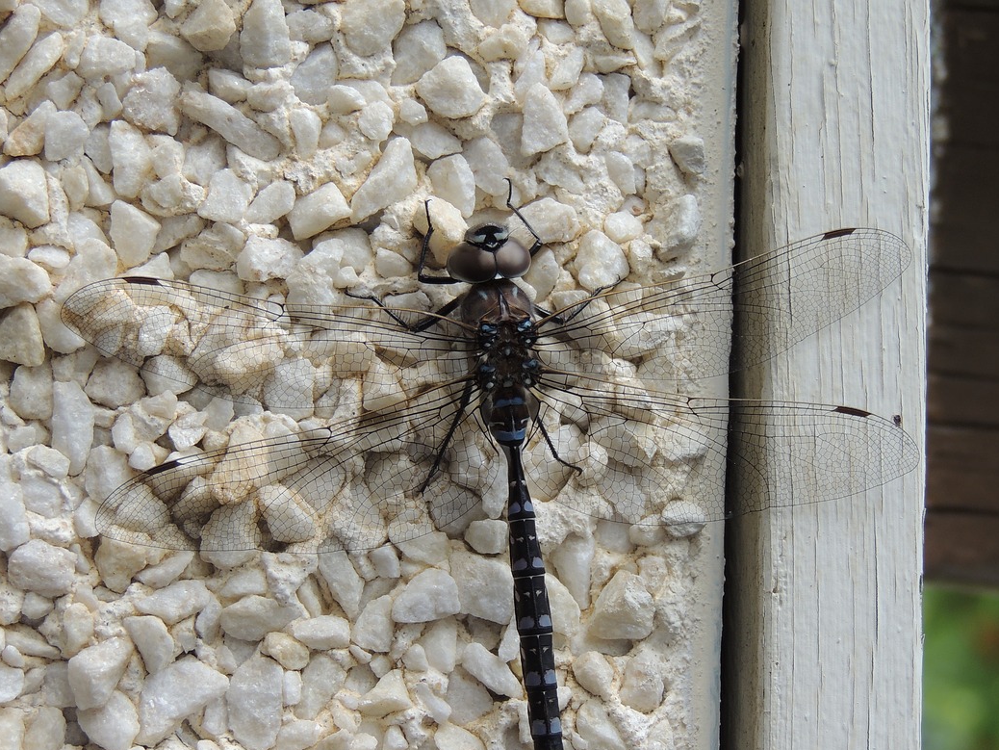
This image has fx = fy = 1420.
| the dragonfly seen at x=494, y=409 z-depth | 15.8 centimetres |
